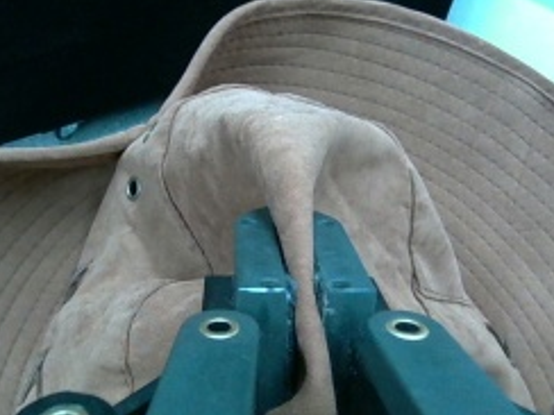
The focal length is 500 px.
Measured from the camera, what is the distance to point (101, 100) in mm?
835

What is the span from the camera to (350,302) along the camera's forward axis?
0.273 feet

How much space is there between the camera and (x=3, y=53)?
69.3 cm

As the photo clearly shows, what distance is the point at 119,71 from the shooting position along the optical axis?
2.716ft

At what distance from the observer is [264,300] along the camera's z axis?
0.083 metres

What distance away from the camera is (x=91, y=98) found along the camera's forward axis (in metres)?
0.823

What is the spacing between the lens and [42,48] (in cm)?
72.5

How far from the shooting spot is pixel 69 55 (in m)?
0.758

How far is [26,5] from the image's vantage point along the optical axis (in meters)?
0.676
